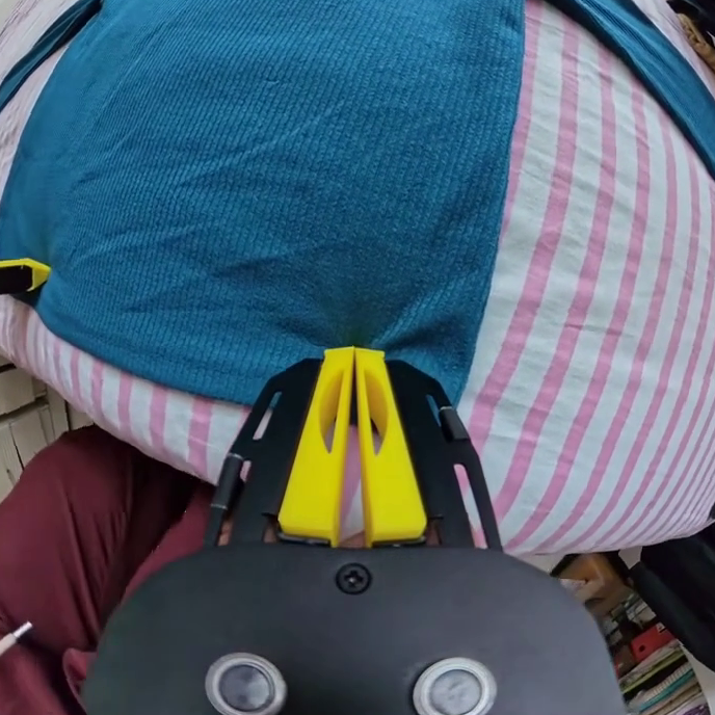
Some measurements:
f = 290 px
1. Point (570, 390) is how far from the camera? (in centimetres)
Roughly 14.7 cm from the viewpoint.
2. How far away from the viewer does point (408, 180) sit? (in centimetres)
Somewhere near 13.2 cm.
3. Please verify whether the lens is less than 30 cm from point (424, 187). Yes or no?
yes
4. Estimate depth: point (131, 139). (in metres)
Roughly 0.131 m from the viewpoint.
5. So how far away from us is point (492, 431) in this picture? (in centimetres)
I'd estimate 15.5 cm.
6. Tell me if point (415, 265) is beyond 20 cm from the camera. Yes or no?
no
